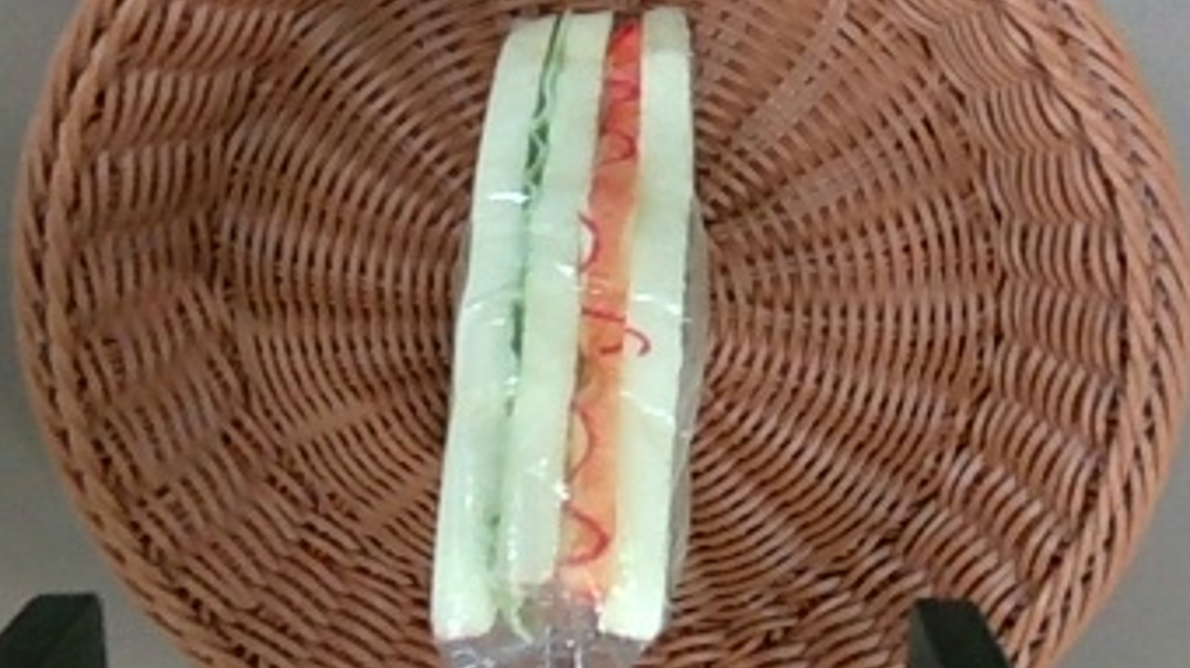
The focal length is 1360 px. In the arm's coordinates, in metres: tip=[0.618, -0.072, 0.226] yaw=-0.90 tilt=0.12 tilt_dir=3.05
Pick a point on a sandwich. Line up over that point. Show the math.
Sandwich: pixel (575, 358)
Where the gripper would land: (613, 258)
Gap right in the picture ≈ -0.007 m
Gap up in the picture ≈ -0.019 m
Picture right, in the arm's axes = (cos(yaw), sin(yaw)) = (cos(-0.90), sin(-0.90)) = (0.622, -0.783)
Picture up, in the arm's axes = (-sin(yaw), cos(yaw)) = (0.783, 0.622)
Move = gap right × picture right + gap up × picture up = -0.007 × (0.622, -0.783) + (-0.019) × (0.783, 0.622) = (-0.019, -0.006) m
Target = tip + move = (0.618, -0.072) + (-0.019, -0.006) = (0.599, -0.078) m
Distance to move = √((-0.019)² + (-0.006)²) = 0.01992 m
Lined up before the move (within 0.02 m)? 0.01992 < 0.02, so yes
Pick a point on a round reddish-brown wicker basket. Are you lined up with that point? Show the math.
Round reddish-brown wicker basket: pixel (187, 204)
Where the gripper would land: (613, 258)
Gap right in the picture ≈ -0.123 m
Gap up in the picture ≈ -0.007 m, after correcting for the viewing angle (in raw pixels, the point is above the landing spot)
Picture right, in the arm's axes = (cos(yaw), sin(yaw)) = (cos(-0.90), sin(-0.90)) = (0.622, -0.783)
Picture up, in the arm's axes = (-sin(yaw), cos(yaw)) = (0.783, 0.622)
Move = gap right × picture right + gap up × picture up = -0.123 × (0.622, -0.783) + (-0.007) × (0.783, 0.622) = (-0.082, 0.092) m
Target = tip + move = (0.618, -0.072) + (-0.082, 0.092) = (0.536, 0.020) m
Distance to move = √((-0.082)² + 0.092²) = 0.123 m
Lined up (within 0.02 m)? 0.123 ≥ 0.02, so no
